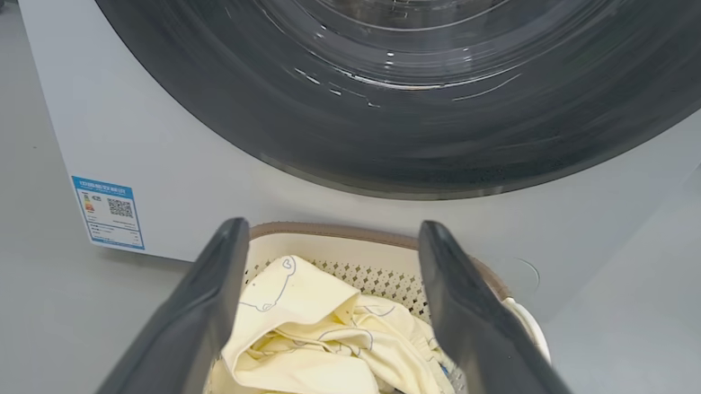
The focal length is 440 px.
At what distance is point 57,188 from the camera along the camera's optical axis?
59.9 centimetres

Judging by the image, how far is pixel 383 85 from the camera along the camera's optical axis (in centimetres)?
36.3

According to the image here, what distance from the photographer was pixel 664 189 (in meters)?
0.416

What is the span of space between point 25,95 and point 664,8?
0.889 meters

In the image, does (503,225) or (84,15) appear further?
(503,225)

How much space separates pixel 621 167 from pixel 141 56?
414 mm

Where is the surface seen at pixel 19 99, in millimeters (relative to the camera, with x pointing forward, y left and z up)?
(718, 569, 167)

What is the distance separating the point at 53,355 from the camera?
0.448 m

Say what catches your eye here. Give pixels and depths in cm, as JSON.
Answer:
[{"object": "clothes", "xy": [315, 359], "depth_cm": 40.8}, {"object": "blue-and-white sticker", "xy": [110, 212], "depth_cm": 47.9}, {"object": "washing machine", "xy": [180, 153], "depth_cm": 41.4}]

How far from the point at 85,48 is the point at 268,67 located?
0.152m

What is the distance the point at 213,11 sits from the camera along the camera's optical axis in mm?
310

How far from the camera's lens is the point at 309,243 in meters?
0.467

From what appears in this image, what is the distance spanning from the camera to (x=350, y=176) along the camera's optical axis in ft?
1.258

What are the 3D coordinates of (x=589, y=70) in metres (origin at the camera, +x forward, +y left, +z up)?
(0.313, -0.168, 0.089)

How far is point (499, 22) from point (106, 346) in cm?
49.2

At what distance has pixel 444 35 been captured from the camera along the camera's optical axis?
14.16 inches

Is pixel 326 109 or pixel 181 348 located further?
pixel 326 109

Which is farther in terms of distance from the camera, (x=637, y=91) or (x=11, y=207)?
(x=11, y=207)
